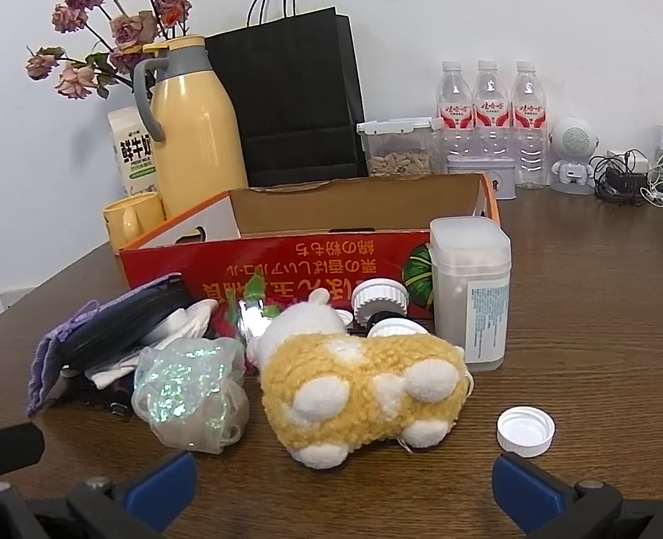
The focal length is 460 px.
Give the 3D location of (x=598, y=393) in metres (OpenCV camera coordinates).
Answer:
(0.159, 0.068, 0.230)

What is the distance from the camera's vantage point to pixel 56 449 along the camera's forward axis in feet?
0.80

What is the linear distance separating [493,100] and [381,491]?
69.1 centimetres

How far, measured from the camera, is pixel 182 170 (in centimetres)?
63.9

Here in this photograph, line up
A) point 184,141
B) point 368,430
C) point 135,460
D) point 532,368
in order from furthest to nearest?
point 184,141 → point 532,368 → point 135,460 → point 368,430

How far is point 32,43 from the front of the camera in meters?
0.88

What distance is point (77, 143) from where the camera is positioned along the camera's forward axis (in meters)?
0.95

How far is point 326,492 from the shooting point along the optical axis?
0.20m

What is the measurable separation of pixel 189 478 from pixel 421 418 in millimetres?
119

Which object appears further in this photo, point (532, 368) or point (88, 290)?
point (88, 290)

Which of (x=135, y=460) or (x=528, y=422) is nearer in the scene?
(x=528, y=422)

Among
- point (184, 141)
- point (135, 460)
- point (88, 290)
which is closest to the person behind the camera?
point (135, 460)

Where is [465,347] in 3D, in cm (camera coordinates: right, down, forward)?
(8.0, 4.5, 26.1)

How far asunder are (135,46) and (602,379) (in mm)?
760

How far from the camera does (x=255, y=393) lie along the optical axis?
278mm

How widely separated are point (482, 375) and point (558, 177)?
586 mm

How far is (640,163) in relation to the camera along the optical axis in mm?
630

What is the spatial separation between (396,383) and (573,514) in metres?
0.14

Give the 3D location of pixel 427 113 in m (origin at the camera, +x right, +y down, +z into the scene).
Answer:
(0.166, -0.283, 0.770)

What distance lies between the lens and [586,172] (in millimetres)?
689

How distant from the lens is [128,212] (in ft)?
2.02

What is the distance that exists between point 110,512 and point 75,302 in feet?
1.68

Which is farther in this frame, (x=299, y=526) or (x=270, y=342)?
(x=270, y=342)
